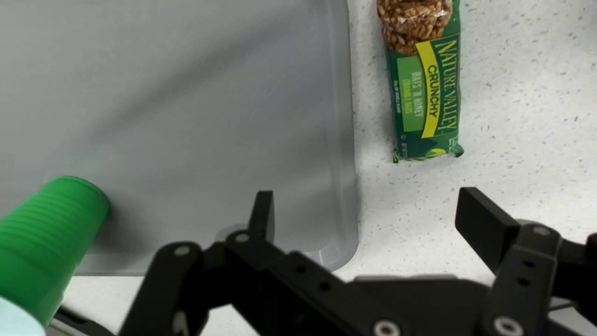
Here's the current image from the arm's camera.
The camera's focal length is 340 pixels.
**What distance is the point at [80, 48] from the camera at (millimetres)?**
238mm

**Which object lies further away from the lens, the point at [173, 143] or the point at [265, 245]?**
The point at [173, 143]

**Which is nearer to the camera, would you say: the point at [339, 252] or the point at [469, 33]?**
The point at [469, 33]

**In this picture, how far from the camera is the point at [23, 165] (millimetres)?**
312mm

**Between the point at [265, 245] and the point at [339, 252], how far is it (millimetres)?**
233mm

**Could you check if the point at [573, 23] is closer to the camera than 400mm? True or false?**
True

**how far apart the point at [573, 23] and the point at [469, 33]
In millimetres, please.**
58mm

